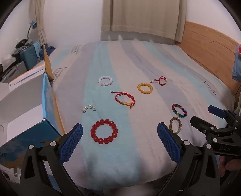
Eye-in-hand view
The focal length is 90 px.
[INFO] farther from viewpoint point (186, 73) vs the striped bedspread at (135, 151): point (186, 73)
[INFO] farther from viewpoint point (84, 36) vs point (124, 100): point (84, 36)
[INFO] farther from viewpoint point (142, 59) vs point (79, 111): point (142, 59)
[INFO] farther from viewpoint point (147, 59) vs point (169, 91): point (147, 59)
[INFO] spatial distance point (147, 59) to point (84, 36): 0.913 m
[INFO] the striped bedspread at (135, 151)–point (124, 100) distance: 0.175 m
